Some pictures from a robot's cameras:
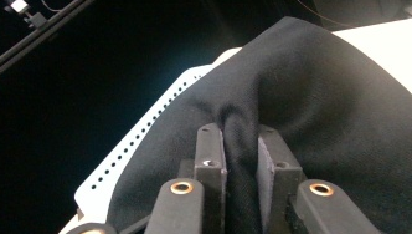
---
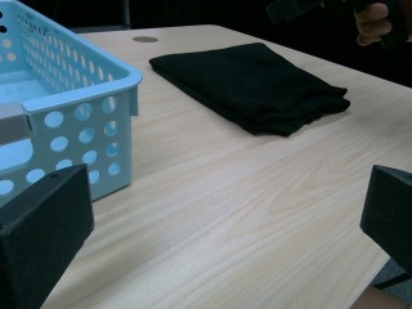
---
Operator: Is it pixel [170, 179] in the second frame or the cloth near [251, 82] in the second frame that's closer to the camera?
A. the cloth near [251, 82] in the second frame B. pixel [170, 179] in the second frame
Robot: B. pixel [170, 179] in the second frame
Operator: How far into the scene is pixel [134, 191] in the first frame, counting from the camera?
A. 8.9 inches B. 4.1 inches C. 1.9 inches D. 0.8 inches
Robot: B. 4.1 inches
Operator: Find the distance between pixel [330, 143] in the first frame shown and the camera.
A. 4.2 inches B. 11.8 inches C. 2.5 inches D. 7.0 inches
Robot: A. 4.2 inches
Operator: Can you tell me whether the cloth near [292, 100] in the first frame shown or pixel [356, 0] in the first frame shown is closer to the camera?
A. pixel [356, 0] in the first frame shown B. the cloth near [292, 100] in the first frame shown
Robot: B. the cloth near [292, 100] in the first frame shown
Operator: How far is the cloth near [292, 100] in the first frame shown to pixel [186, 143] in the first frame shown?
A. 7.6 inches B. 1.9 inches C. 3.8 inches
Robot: B. 1.9 inches
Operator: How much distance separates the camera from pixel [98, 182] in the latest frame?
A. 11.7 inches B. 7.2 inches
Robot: B. 7.2 inches
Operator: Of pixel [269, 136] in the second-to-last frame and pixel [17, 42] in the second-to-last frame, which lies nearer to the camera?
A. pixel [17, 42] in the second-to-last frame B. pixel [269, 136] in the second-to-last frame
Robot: B. pixel [269, 136] in the second-to-last frame
